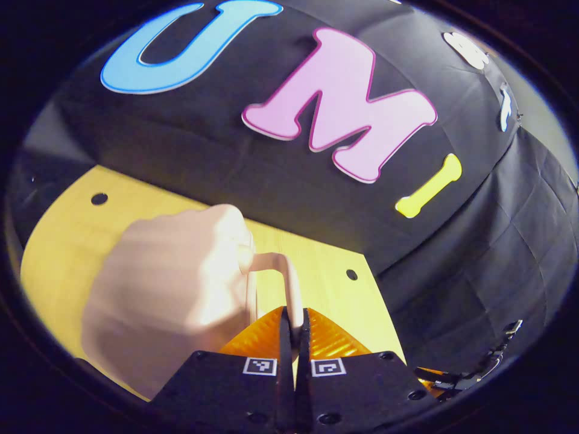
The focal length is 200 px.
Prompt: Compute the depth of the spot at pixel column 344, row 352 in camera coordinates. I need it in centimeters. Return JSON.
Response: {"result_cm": 6.7}

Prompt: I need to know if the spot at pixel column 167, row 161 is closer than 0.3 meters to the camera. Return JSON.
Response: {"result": false}

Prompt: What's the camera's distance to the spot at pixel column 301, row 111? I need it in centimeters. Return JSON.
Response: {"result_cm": 33.2}

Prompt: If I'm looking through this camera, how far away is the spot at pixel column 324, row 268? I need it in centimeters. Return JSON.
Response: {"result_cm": 60.7}

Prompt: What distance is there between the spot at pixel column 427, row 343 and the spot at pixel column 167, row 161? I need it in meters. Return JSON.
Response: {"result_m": 1.352}

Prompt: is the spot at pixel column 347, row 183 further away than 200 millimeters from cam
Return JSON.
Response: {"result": true}

